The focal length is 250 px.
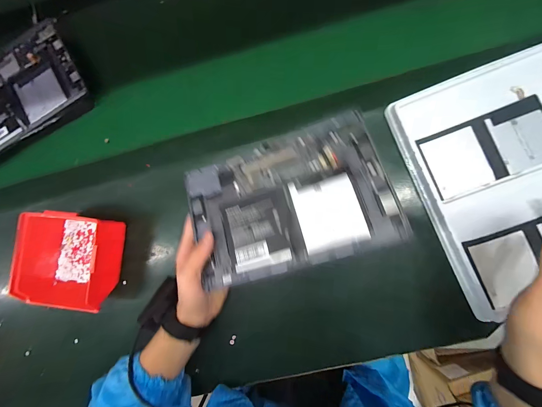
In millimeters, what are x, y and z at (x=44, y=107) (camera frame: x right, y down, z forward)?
(-388, -164, 420)

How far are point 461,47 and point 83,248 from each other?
70.8 cm

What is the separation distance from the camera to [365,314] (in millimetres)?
358

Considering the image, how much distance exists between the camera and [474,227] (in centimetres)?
33.9

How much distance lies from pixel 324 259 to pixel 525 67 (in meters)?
0.37

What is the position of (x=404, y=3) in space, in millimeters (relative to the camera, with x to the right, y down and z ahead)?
(241, -361, 444)

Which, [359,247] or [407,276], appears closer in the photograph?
[359,247]

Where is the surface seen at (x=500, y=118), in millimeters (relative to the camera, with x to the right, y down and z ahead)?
(317, -117, 338)

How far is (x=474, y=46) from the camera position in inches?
15.68

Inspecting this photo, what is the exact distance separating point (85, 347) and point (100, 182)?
10.51 inches

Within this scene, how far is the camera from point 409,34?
0.46 m

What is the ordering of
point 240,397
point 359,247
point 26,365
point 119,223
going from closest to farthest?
point 359,247 < point 240,397 < point 119,223 < point 26,365

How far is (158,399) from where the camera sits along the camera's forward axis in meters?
0.31

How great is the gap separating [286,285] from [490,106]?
1.272 feet

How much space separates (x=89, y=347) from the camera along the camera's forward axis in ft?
1.29

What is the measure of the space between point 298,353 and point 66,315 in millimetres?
367

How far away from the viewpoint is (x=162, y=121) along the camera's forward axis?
0.44 meters

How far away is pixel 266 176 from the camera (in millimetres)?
328

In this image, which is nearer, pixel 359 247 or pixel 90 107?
pixel 359 247

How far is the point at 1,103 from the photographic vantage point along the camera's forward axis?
42.4cm

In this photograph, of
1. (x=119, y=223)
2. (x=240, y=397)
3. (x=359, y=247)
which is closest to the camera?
(x=359, y=247)

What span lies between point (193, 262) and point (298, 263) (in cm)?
13.0
